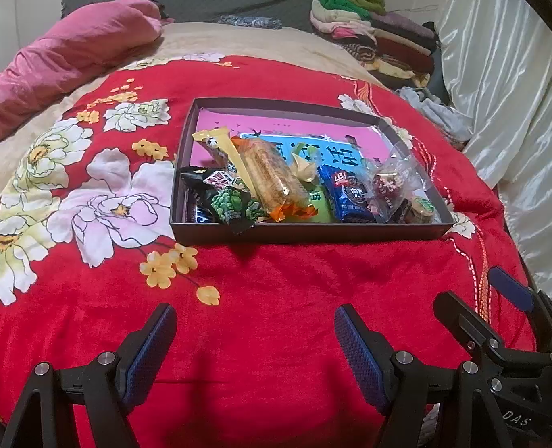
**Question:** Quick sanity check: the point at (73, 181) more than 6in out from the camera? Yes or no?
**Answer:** yes

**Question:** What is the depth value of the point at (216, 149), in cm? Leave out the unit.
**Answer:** 22.6

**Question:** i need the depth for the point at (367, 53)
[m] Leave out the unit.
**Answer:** 1.265

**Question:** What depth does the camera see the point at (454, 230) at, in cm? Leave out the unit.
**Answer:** 27.2

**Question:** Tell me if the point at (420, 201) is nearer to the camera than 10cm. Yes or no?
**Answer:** no

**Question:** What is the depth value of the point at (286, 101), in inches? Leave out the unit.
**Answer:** 13.3

